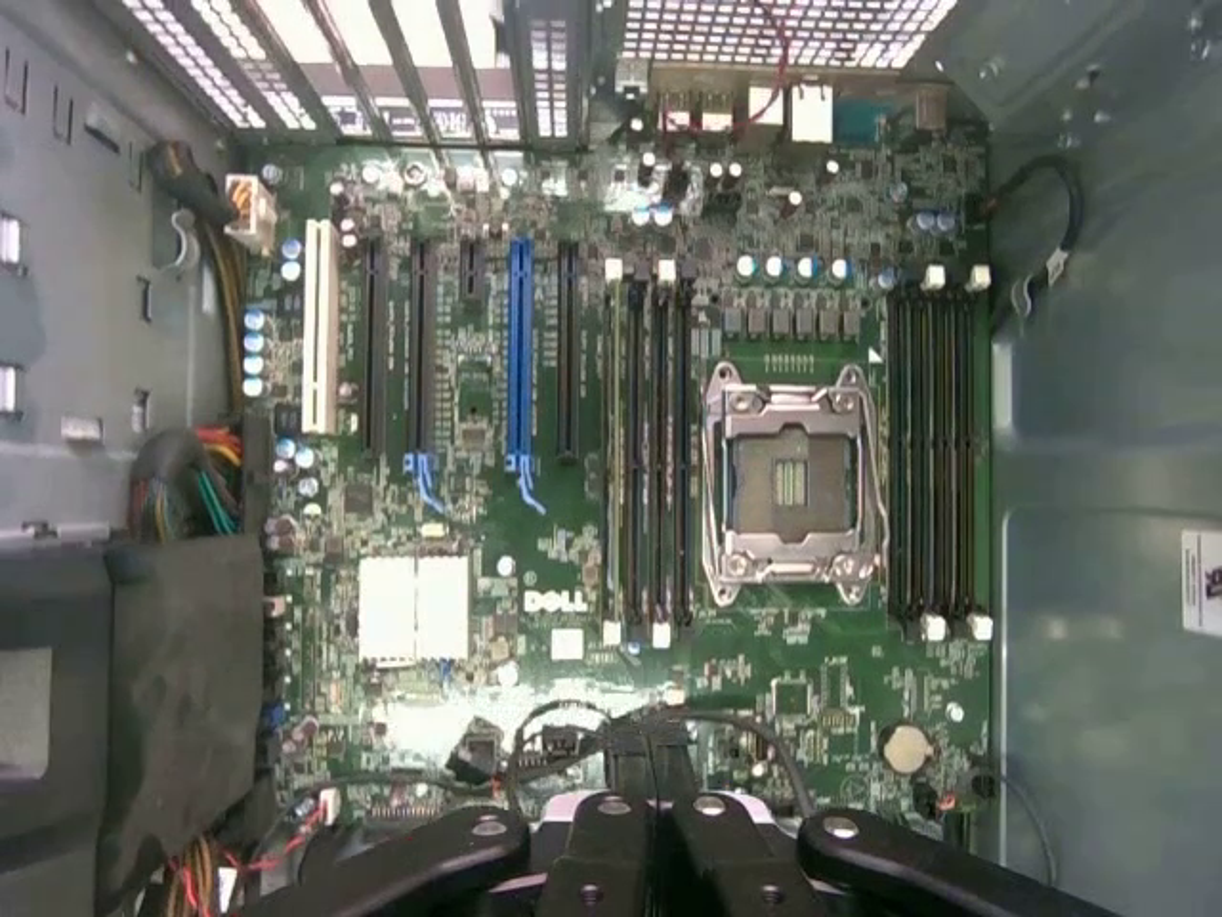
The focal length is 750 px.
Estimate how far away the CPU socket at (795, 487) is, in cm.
31.9
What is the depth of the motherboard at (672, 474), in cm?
32.4
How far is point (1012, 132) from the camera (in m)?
0.305
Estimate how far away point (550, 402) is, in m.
0.321
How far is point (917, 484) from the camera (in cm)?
32.7
